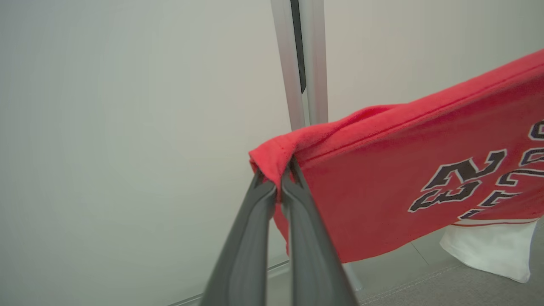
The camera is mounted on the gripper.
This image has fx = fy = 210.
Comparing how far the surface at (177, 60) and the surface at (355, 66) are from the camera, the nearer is the surface at (177, 60).
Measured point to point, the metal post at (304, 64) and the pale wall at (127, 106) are 29.7 centimeters apart.
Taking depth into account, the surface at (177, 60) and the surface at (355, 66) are 29.7 centimeters apart.
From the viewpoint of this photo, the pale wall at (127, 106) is 32.4 centimeters away.
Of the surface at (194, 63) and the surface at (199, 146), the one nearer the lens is the surface at (194, 63).
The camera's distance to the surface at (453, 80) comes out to 42.2 centimeters.
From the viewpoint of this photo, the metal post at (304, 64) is 35.3 centimeters away.
